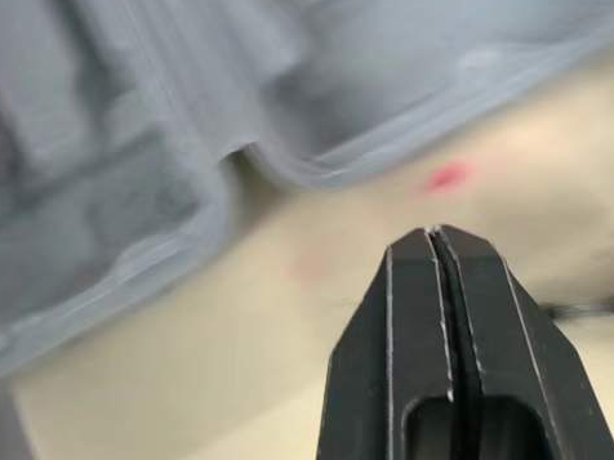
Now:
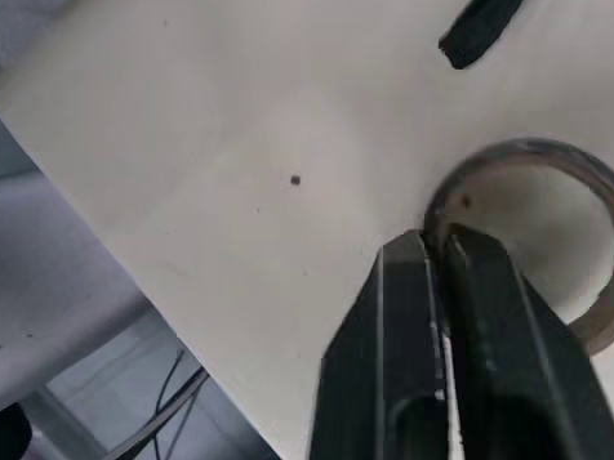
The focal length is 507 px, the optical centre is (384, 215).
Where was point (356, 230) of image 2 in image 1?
out of view
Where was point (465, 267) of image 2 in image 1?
on the gripper
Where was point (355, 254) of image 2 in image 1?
out of view
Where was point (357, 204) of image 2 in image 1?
out of view
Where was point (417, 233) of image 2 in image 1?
on the gripper
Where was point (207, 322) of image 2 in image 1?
out of view
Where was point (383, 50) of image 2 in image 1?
hidden
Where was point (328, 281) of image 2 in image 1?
out of view
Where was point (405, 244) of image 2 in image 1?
on the gripper
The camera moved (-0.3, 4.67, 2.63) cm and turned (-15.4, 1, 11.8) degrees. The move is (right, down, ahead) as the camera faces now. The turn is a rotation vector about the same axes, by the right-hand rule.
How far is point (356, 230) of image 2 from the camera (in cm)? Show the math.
Same point in image 1: out of view, so can't triangulate
Estimated depth ≈ 10.5 cm
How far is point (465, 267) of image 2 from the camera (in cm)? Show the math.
Same point in image 1: it moves with the camera, so can't triangulate
Estimated depth ≈ 8.1 cm
